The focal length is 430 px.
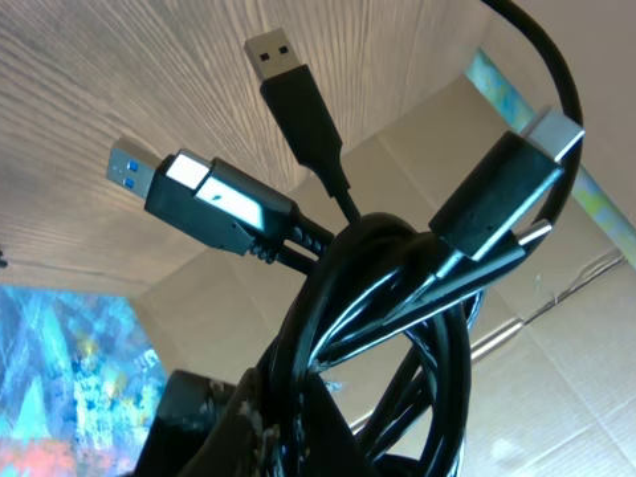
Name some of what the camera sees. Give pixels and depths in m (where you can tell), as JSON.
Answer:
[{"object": "blue plug", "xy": [134, 168]}, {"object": "silver plug", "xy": [554, 133], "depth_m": 0.101}, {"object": "dark plug", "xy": [277, 57], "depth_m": 0.117}, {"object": "cables", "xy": [382, 305]}]

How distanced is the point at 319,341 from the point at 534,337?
2.533 ft

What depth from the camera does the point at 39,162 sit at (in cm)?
36.8

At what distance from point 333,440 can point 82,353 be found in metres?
0.934

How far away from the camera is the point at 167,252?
2.380ft

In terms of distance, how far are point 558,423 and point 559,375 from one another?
0.253ft

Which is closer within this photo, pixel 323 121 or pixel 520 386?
pixel 323 121

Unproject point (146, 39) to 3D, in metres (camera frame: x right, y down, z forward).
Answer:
(-0.136, -0.158, 0.330)

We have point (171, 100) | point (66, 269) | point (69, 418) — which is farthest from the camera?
point (69, 418)

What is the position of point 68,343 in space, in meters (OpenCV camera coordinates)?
(-0.511, 0.216, 0.846)

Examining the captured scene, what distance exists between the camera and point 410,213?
2.685 ft

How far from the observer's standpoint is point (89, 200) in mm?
461

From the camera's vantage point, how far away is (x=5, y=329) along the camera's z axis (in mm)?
861

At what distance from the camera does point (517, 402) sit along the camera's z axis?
0.744 m

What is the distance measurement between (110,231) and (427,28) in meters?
0.508

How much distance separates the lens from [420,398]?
124 mm

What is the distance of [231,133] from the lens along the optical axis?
0.526 metres

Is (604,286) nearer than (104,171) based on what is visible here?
No
